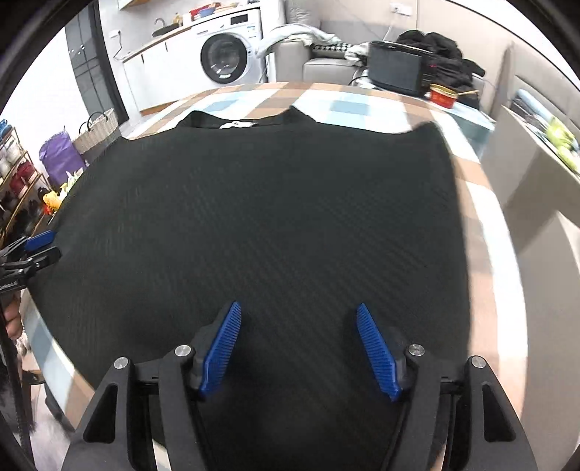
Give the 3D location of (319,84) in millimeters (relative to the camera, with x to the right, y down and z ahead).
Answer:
(67, -365, 451)

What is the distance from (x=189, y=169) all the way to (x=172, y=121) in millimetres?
287

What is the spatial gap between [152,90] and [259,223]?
2979 millimetres

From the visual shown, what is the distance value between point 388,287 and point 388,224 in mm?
50

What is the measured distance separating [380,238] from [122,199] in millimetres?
264

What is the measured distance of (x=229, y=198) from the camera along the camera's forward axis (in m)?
0.183

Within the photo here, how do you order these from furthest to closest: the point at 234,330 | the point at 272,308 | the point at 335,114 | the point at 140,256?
the point at 335,114
the point at 140,256
the point at 272,308
the point at 234,330

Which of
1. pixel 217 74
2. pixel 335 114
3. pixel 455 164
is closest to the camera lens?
pixel 455 164

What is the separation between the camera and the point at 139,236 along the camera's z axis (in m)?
0.168

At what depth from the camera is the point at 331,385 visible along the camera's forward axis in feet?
0.313

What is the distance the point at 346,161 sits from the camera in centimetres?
20.1

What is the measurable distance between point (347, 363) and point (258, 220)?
11.4 centimetres

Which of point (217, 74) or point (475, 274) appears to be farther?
point (217, 74)

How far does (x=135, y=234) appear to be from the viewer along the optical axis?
170mm

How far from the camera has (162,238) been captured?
6.42 inches

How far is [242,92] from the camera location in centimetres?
45.9

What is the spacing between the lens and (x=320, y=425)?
82mm

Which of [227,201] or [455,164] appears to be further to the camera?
[455,164]

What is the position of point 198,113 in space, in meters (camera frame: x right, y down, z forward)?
(-0.159, -0.215, 0.328)

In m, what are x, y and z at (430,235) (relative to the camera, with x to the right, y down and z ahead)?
(0.105, -0.001, 0.147)

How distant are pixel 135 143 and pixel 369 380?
0.418 meters

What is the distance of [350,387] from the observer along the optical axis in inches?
3.69

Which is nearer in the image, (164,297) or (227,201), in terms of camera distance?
(164,297)
